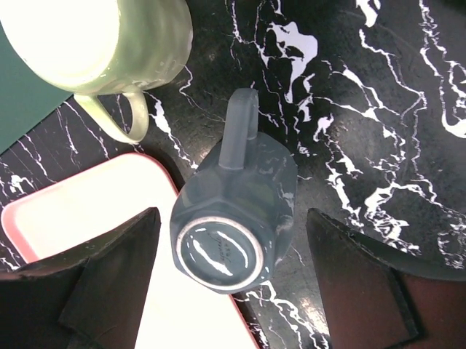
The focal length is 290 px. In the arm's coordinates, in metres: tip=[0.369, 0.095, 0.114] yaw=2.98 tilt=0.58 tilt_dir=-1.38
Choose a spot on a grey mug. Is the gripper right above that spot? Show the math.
Grey mug: at (233, 218)
Spot straight below the gripper: (232, 214)
Gap right in the image ≈ 0.002 m
Gap up in the image ≈ 0.001 m
Image right, in the arm's axes = (cos(yaw), sin(yaw)) = (cos(2.98), sin(2.98)) = (-0.987, 0.161)
Image up, in the arm's axes = (-sin(yaw), cos(yaw)) = (-0.161, -0.987)
Move = gap right × image right + gap up × image up = 0.002 × (-0.987, 0.161) + 0.001 × (-0.161, -0.987) = (-0.002, -0.001) m
Goal = tip + move = (0.369, 0.095) + (-0.002, -0.001) = (0.367, 0.094) m
Length of the move = √((-0.002)² + (-0.001)²) = 0.002 m
Lined up (within 0.02 m)? 0.002 < 0.02, so yes
